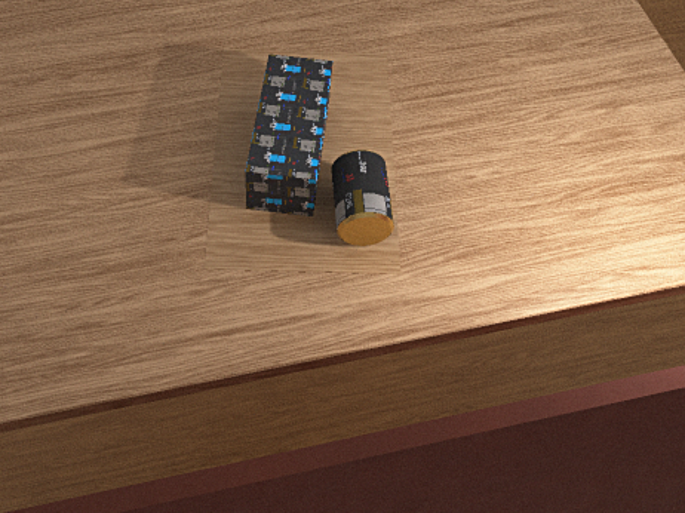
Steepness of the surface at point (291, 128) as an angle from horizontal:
0 degrees
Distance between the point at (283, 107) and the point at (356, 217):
19.4 centimeters
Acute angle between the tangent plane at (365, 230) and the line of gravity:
0 degrees
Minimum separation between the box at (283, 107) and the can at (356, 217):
1.7 centimeters
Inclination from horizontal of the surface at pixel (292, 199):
90 degrees
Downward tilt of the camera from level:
57 degrees
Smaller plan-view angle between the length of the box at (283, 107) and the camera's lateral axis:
85 degrees
